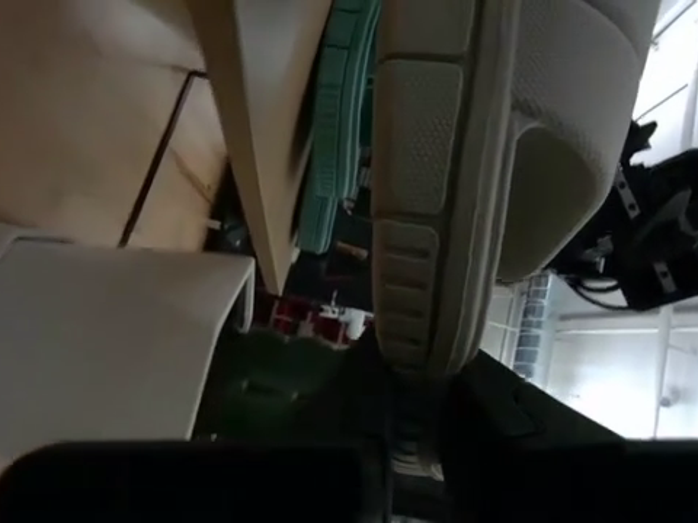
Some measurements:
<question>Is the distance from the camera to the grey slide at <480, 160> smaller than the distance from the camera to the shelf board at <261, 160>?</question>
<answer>yes</answer>
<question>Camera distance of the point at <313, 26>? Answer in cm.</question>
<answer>23.6 cm</answer>
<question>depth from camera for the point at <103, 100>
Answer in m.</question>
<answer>0.348 m</answer>
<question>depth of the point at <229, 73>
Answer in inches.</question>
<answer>5.7 in</answer>
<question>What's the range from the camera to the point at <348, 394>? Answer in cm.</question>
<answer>7.0 cm</answer>
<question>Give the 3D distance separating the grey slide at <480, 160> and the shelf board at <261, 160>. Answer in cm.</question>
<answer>14.6 cm</answer>
